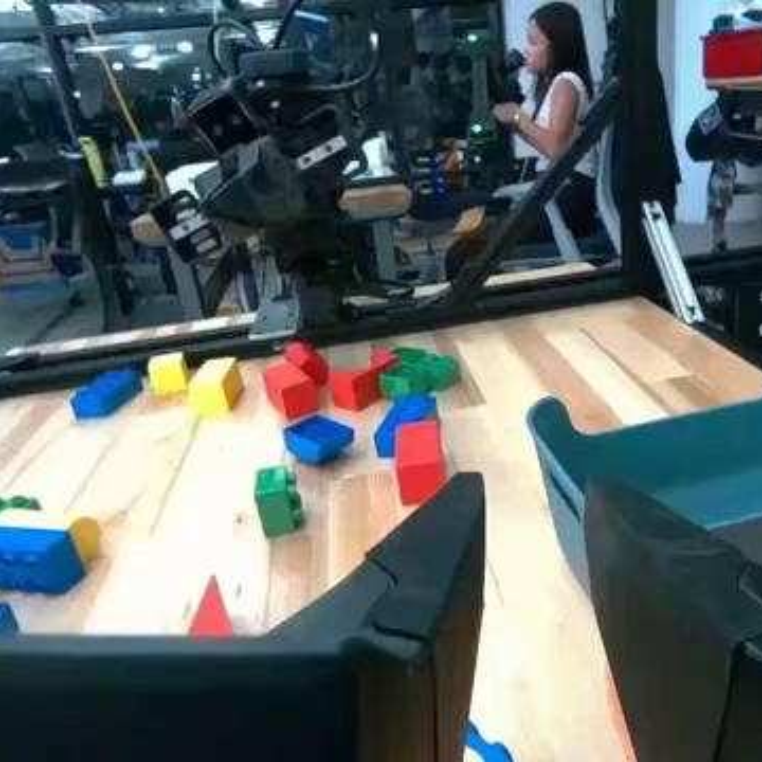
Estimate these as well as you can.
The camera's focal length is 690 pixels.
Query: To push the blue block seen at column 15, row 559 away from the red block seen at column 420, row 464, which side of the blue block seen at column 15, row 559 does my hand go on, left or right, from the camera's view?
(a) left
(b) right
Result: (b)
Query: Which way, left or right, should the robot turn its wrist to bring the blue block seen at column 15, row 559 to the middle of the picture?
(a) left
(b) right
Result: (a)
